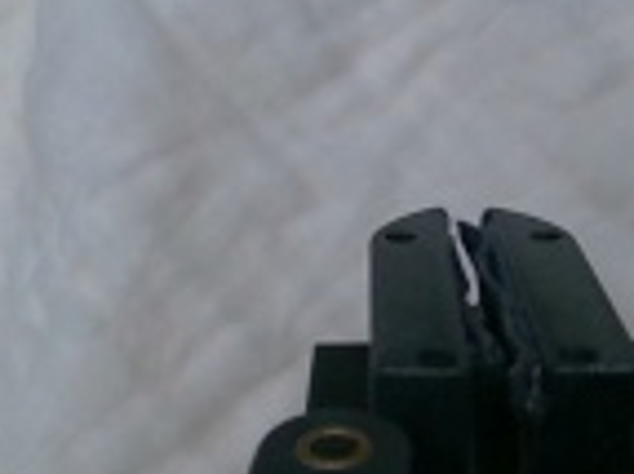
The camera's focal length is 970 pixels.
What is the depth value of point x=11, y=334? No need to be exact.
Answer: 0.14 metres
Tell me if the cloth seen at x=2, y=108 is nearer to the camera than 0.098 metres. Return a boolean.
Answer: False
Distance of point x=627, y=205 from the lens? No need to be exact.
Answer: 0.13 metres
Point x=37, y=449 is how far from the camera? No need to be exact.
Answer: 0.13 metres
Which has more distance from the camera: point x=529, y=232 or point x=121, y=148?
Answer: Point x=121, y=148
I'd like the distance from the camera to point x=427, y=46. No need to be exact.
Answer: 0.14 metres
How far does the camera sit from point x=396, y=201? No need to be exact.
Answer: 0.14 metres
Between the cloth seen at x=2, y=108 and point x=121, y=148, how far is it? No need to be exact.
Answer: 0.02 metres
